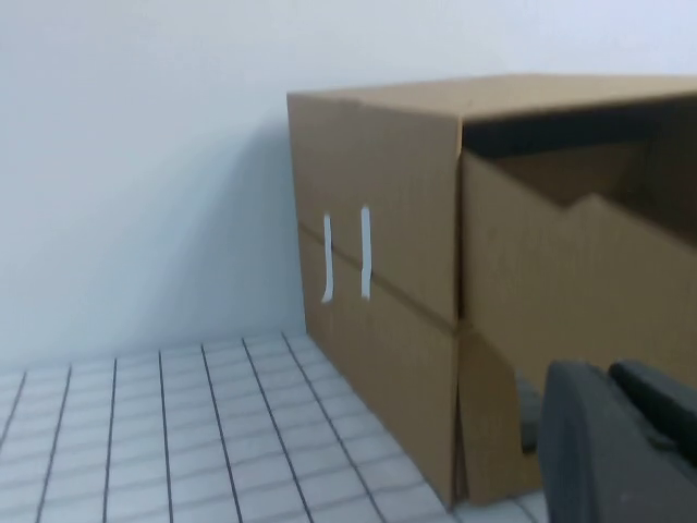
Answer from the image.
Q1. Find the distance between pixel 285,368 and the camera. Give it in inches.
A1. 26.9

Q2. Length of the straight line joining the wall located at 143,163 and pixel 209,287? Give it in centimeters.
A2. 14.8

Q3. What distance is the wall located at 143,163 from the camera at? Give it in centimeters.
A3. 65.2

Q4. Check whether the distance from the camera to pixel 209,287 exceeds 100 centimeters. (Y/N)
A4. N

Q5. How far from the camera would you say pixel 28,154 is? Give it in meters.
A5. 0.625

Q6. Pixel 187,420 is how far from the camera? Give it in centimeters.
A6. 59.9

